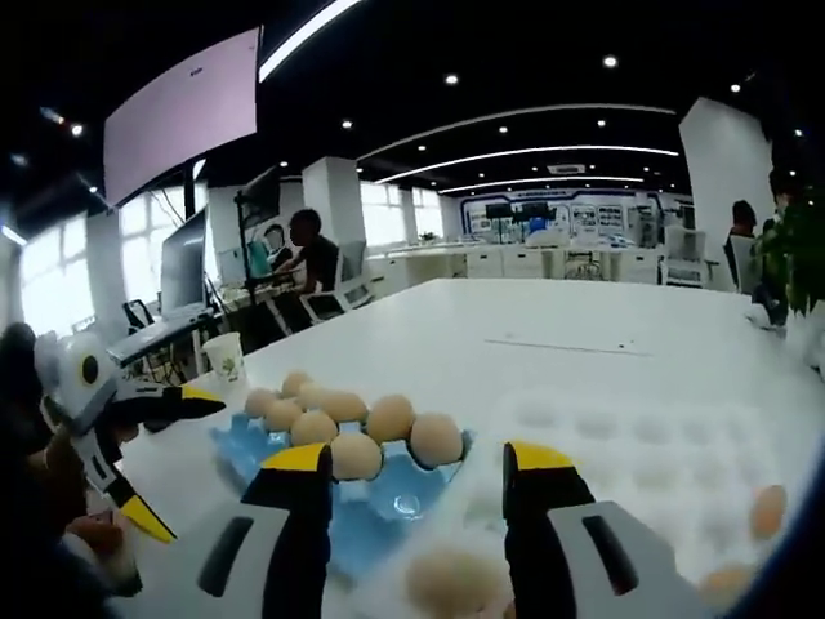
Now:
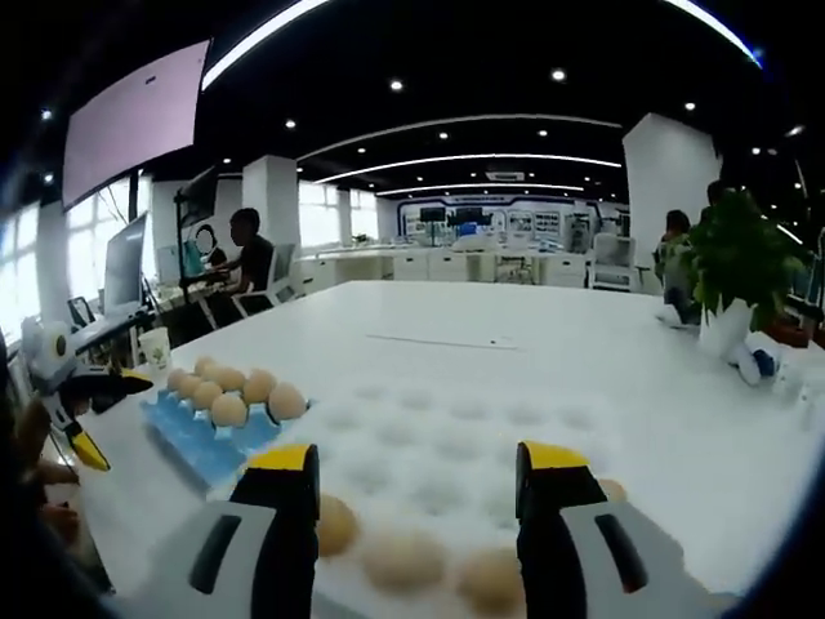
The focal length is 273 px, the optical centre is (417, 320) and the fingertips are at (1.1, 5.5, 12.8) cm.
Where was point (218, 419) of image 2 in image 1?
[342, 468]
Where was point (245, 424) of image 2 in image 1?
[381, 472]
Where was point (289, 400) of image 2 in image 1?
[439, 435]
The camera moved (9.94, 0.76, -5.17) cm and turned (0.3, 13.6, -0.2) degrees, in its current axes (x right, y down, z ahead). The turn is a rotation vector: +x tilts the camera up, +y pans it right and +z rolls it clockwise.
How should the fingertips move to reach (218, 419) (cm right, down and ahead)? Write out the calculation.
Same point in image 1: (342, 468)
Lens distortion: too large to triangulate
Estimated depth ≈ 19.7 cm
Right of the camera ≈ -19.0 cm
Down from the camera ≈ 9.6 cm
Offset = (right, down, depth) − fingertips = (-19.0, 9.6, 19.7) − (1.1, 5.5, 12.8) = (-20.1, 4.1, 6.9) cm
Between the fingers? no
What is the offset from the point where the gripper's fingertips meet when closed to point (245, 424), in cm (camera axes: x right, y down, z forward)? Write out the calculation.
Same point in image 1: (381, 472)
Lens distortion: too large to triangulate
Estimated depth ≈ 21.4 cm
Right of the camera ≈ -16.8 cm
Down from the camera ≈ 10.3 cm
Offset = (right, down, depth) − fingertips = (-16.8, 10.3, 21.4) − (1.1, 5.5, 12.8) = (-17.9, 4.8, 8.6) cm
Between the fingers? no
